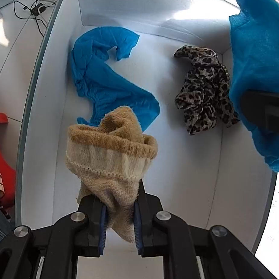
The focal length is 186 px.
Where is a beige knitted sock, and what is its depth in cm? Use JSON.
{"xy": [111, 152], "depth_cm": 8.9}
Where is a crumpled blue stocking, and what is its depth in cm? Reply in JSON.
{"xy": [105, 79], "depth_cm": 17.5}
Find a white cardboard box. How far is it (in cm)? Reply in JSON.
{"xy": [51, 97], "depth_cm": 14.7}
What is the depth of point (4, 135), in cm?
72.3
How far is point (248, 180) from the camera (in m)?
0.150
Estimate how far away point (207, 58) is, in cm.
16.9
